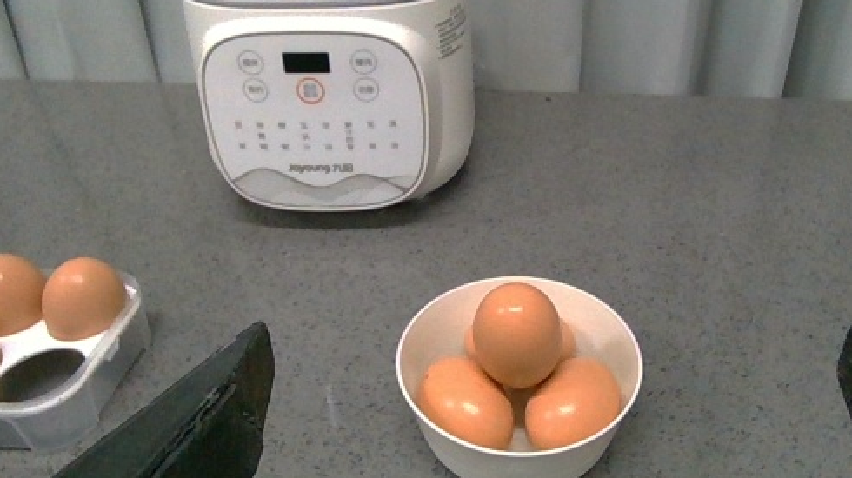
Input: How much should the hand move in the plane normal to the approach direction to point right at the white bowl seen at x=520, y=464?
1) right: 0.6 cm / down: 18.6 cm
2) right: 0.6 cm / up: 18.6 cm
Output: 1
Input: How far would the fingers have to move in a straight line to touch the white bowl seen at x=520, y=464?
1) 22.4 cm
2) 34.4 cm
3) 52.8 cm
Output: 1
